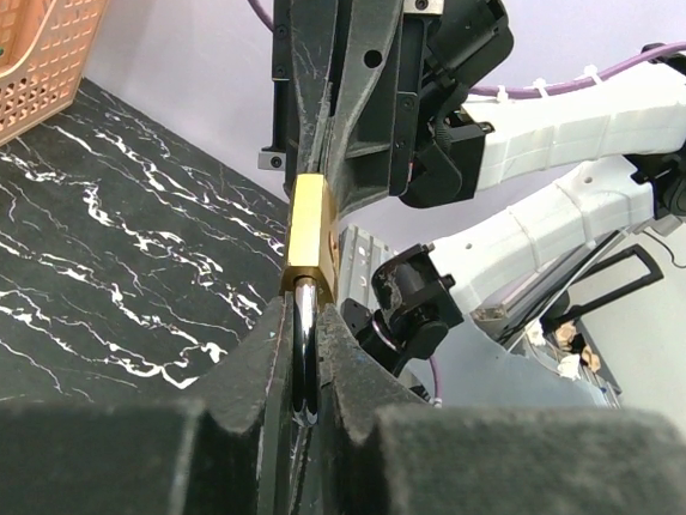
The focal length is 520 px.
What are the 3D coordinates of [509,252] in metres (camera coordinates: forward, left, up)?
(0.482, -0.151, 0.005)

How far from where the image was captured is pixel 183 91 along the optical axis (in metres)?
0.713

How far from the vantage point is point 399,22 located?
225 millimetres

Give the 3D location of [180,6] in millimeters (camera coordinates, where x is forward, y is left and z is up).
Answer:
(656, 213, 327)

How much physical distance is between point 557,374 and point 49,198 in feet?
2.604

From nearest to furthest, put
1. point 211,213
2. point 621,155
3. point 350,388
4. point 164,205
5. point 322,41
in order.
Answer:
point 350,388
point 322,41
point 621,155
point 164,205
point 211,213

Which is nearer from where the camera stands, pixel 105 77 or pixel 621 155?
pixel 621 155

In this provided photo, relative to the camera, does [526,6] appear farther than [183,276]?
Yes

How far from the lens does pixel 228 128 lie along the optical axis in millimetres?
737

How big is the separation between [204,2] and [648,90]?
1.713 feet

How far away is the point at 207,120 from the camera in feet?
2.406

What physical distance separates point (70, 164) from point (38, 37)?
132 millimetres

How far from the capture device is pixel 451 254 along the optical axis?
0.497m

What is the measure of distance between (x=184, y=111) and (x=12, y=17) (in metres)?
0.239

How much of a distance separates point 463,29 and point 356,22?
0.113 m

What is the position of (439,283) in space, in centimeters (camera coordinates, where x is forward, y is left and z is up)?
(48.3, -8.8, -2.4)

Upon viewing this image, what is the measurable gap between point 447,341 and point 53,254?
0.516 m

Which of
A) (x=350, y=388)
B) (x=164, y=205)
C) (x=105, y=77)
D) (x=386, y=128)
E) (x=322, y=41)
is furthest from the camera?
(x=105, y=77)

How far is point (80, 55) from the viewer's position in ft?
1.869

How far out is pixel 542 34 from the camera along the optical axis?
2.158 feet

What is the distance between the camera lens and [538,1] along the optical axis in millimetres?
639

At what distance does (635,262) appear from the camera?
1.774 metres

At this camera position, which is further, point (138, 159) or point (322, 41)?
point (138, 159)
